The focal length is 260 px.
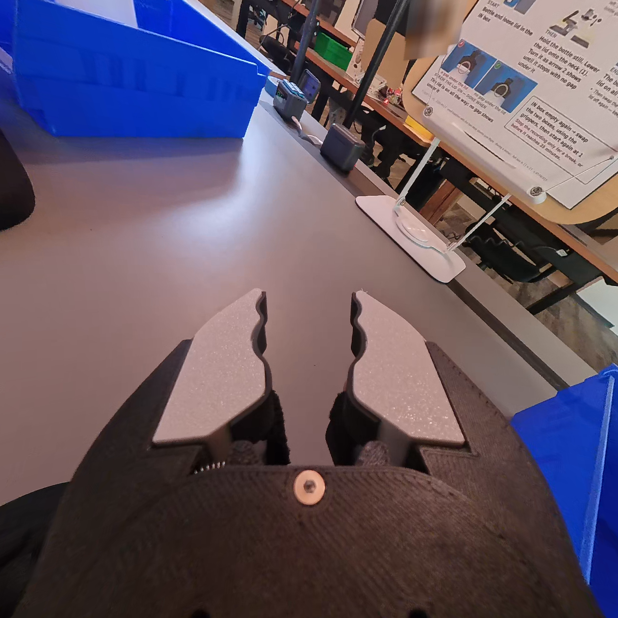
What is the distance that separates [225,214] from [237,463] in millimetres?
288

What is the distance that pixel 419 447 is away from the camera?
6.2 cm

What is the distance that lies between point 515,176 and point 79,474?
484 mm

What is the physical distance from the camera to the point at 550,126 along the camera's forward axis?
1.081ft

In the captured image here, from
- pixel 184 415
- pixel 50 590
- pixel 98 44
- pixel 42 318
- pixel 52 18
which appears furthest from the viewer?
pixel 98 44

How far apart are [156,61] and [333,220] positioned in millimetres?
263

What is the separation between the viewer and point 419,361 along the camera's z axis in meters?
0.085

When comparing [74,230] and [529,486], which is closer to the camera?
[529,486]

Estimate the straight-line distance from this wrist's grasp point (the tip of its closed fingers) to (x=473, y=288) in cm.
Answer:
45.2

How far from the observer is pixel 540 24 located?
12.58 inches

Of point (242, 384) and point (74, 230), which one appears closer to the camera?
point (242, 384)

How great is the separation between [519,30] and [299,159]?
1.102 feet

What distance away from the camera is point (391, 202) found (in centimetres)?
55.9

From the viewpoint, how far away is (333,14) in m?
2.540

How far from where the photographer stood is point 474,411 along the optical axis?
0.070 m

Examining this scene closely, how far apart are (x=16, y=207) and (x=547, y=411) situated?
45.9 centimetres

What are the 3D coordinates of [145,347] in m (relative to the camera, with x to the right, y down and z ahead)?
(-0.109, 0.026, 0.174)

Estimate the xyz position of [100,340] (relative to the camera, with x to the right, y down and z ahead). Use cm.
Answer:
(-13.2, 2.0, 16.4)

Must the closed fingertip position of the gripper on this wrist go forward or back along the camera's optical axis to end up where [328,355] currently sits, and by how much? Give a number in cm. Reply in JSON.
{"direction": "forward", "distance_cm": 9.2}

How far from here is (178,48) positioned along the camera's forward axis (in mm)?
267

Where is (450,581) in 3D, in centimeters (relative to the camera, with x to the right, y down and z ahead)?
(2.2, 4.2, 4.0)

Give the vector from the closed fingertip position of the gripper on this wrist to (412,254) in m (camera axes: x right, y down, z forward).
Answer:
(0.177, -0.085, 0.296)

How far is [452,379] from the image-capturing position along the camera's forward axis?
0.079m

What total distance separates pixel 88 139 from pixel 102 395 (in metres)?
0.282

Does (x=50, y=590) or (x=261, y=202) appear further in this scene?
(x=261, y=202)

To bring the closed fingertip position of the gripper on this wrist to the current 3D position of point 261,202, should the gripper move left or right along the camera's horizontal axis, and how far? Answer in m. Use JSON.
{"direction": "left", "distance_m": 0.061}

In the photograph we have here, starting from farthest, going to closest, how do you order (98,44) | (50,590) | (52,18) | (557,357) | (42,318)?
(557,357) → (98,44) → (52,18) → (42,318) → (50,590)
